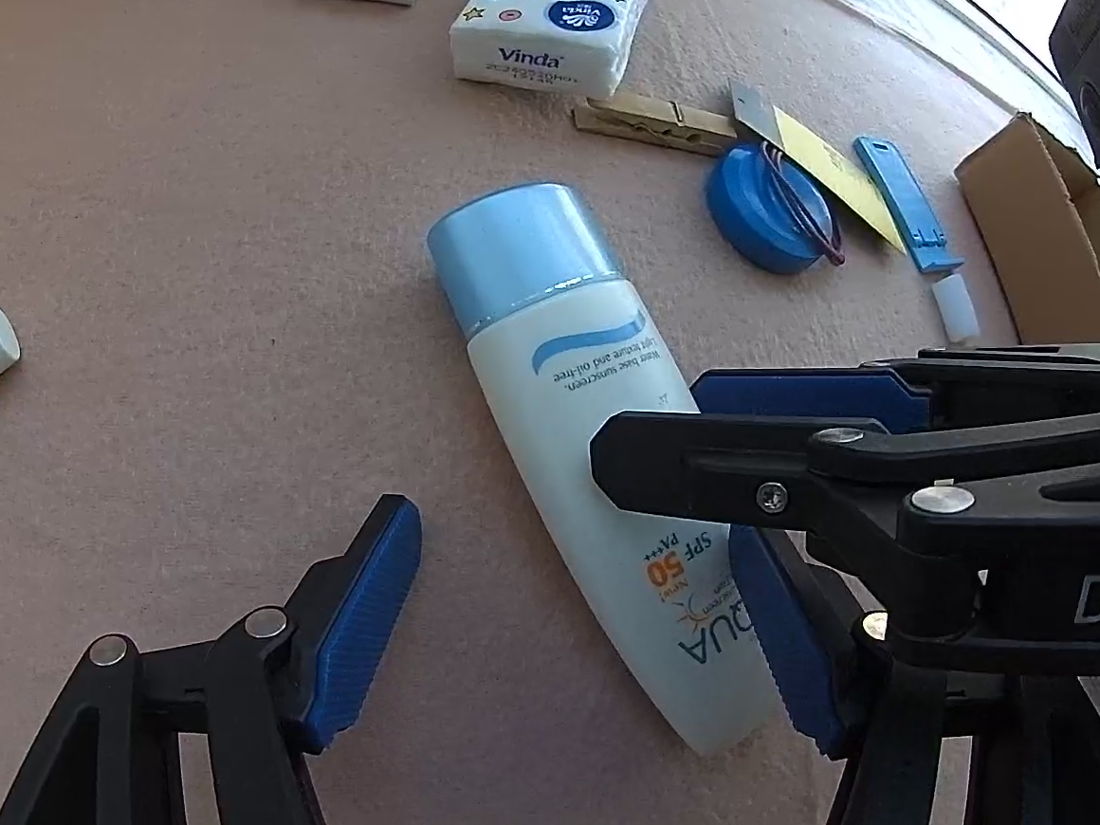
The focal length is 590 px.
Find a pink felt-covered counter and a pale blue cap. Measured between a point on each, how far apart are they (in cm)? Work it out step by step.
Pink felt-covered counter: at (193, 237), depth ~ 12.7 cm
Pale blue cap: at (528, 255), depth ~ 12.6 cm
Difference across the image ~ 9.0 cm
Depth difference = 12.7 - 12.6 = 0.1 cm
Distance = sqrt(difference across the image**2 + depth difference**2) = sqrt(9.0**2 + 0.1**2) = 9.0 cm
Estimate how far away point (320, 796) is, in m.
0.091
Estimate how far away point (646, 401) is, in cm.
12.2
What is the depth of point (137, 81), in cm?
13.5
